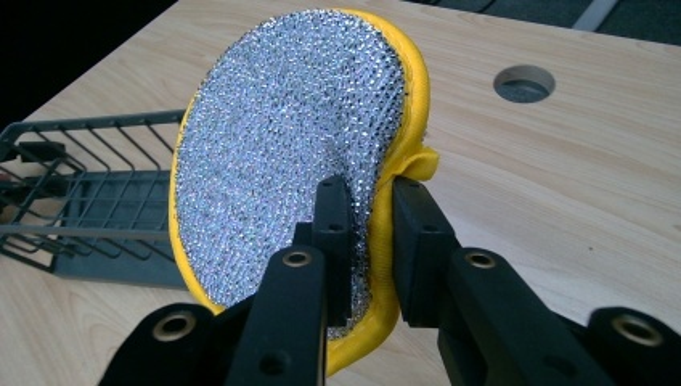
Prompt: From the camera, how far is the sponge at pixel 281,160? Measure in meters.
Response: 0.112 m

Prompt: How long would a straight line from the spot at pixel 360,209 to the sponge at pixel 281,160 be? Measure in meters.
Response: 0.034 m

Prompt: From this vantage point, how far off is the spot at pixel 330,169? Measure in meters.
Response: 0.099 m

